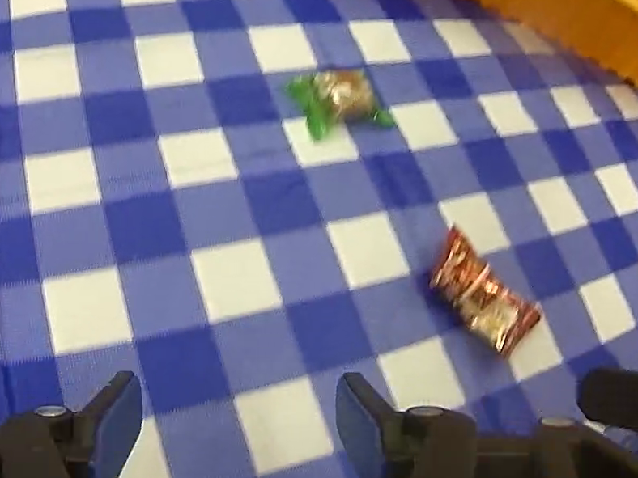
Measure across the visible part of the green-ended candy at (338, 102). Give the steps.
Real span: about 2.5 cm
Endpoints: (331, 70), (343, 124)
Span in the image = sqrt((343 - 331)^2 + (124 - 70)^2) = 55 px
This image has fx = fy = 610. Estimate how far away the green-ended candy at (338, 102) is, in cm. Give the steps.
Distance = focal length * real span / span in the image = 610 * 2.5 / 55 = 27.7 cm
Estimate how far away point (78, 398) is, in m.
0.192
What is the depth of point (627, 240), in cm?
26.6
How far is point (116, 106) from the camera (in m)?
0.251
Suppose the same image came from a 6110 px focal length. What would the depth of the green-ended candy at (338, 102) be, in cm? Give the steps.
Distance = focal length * real span / span in the image = 6110 * 2.5 / 55 = 277.7 cm
